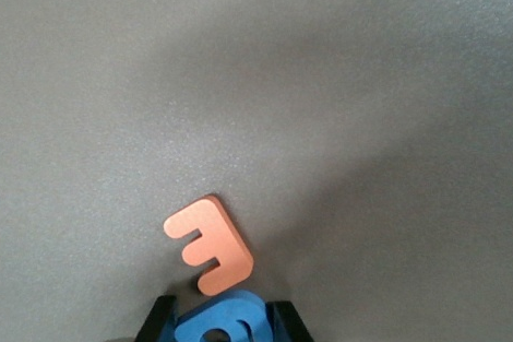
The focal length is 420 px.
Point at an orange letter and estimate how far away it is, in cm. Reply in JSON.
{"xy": [219, 242], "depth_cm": 14.5}
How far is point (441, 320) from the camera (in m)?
0.149
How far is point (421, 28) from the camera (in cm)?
13.7
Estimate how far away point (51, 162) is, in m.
0.153
